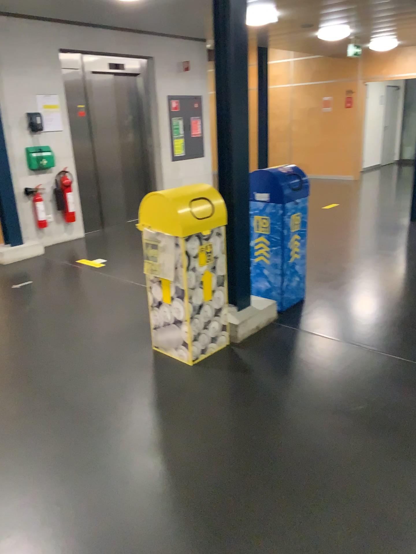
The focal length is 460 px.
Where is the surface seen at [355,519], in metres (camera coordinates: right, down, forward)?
(0.55, 0.92, 1.71)

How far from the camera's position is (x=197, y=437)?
2.20m

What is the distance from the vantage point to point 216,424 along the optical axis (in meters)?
2.29

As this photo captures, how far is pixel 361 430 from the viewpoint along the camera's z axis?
219 cm

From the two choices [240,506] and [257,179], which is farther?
[257,179]

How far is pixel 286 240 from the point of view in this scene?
343 centimetres

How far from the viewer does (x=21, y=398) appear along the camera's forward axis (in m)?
2.57

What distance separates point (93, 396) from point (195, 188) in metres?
1.32

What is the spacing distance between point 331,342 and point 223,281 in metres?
0.82

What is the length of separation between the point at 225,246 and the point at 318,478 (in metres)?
1.64

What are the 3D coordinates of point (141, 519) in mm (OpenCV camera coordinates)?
(-253, 948, 1758)

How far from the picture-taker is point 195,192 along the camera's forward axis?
8.89 ft

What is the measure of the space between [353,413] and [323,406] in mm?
150

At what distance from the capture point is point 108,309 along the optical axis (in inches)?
147

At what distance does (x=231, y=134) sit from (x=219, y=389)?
1613mm

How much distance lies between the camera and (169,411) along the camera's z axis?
240 centimetres

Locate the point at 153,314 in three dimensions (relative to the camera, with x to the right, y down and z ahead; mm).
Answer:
(-340, 274, 2947)

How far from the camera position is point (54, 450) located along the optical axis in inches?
84.6

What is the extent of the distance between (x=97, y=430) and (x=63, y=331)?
1.27 meters

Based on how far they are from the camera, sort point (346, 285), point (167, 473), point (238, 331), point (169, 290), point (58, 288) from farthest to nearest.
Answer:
point (58, 288)
point (346, 285)
point (238, 331)
point (169, 290)
point (167, 473)

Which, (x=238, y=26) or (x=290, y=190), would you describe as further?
(x=290, y=190)

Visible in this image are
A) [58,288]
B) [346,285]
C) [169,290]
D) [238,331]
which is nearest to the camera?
[169,290]
